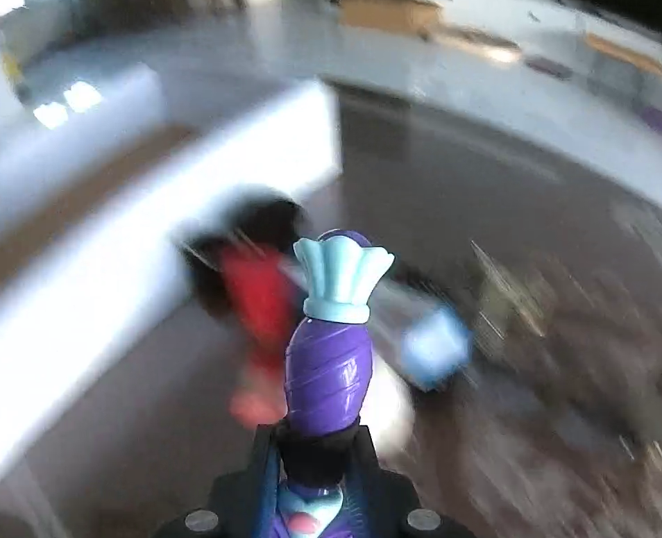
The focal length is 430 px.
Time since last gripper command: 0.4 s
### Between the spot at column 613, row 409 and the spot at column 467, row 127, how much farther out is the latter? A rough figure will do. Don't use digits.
twenty-nine centimetres

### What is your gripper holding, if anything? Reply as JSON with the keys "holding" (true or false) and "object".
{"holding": true, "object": "purple and light teal plastic toy"}

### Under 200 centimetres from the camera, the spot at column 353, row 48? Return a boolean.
false

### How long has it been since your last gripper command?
0.4 seconds

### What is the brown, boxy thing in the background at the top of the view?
A cardboard box

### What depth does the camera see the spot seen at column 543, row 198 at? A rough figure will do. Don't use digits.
forty-four centimetres

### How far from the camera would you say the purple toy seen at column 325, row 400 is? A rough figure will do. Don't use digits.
ten centimetres

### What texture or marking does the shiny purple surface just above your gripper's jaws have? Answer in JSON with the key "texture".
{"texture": "slanted, spiral-like grooves"}

